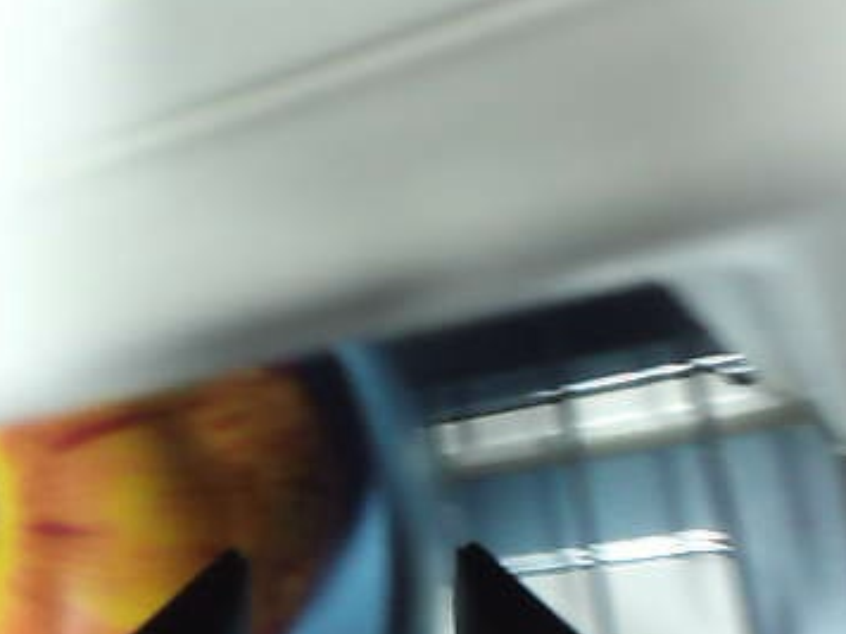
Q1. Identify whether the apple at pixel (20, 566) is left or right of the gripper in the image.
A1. Left.

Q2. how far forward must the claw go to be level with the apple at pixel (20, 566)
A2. 0.2 in.

